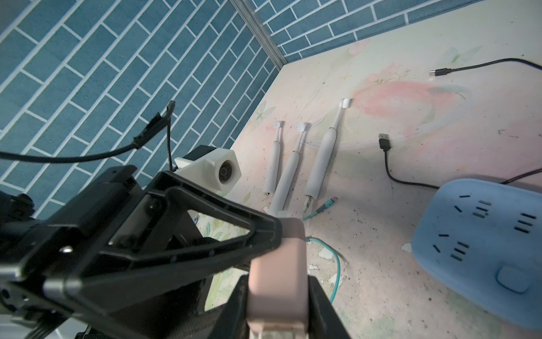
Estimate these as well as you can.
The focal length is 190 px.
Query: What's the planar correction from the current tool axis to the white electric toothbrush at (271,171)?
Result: 0.006 meters left, 0.097 meters down
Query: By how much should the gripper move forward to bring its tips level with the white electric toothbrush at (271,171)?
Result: about 0.327 meters
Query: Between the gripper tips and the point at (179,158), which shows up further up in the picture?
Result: the point at (179,158)
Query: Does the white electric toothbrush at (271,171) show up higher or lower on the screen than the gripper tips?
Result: higher
